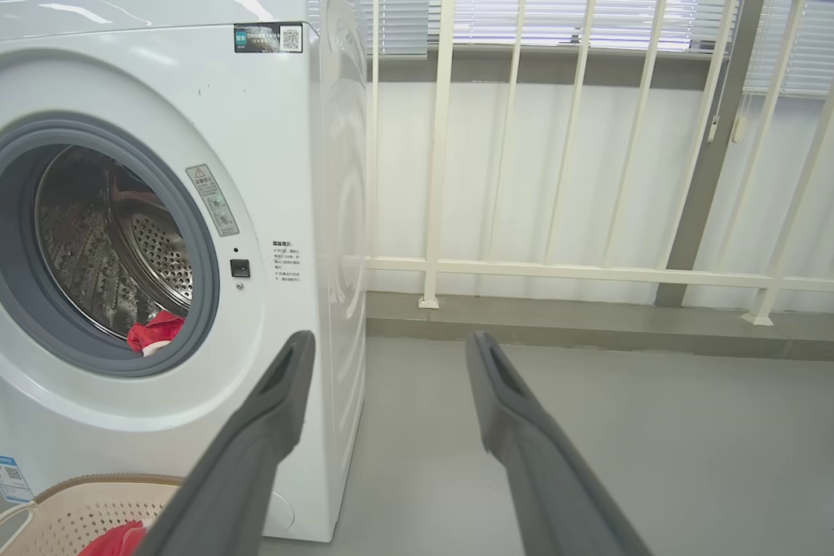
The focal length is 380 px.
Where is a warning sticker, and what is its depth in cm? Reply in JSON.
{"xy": [200, 176], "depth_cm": 41.9}
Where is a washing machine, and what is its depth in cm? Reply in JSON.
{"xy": [124, 135], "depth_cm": 41.4}
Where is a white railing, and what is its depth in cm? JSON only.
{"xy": [772, 281], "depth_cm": 115.4}
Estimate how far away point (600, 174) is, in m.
1.195
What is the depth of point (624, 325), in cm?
121.9
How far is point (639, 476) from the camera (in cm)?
70.7
